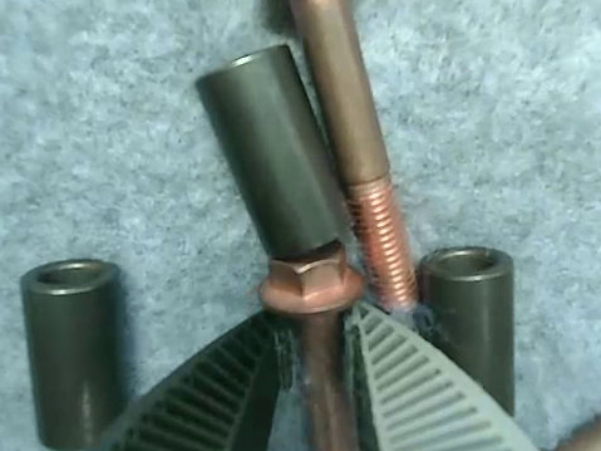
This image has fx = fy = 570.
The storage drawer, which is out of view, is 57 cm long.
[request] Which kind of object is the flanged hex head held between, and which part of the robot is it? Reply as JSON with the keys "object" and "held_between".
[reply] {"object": "bolt", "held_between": "gripper fingers"}
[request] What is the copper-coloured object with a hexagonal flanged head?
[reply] It is a flange bolt.
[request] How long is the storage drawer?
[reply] The storage drawer is 57 cm long.
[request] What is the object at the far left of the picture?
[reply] A dark hollow cylindrical sleeve
[request] Depth of the loose sleeve at [275, 153] from the viewer?
[reply] Approximately 0.095 meters.
[request] How far is the spot at [191, 228] from where the picture was taken?
[reply] Approximately 0.113 meters.
[request] How far is it from the bolt at [323, 417] over to the loose sleeve at [275, 153]?
[reply] Approximately 0.055 meters.
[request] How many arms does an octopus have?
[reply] An octopus has eight arms.
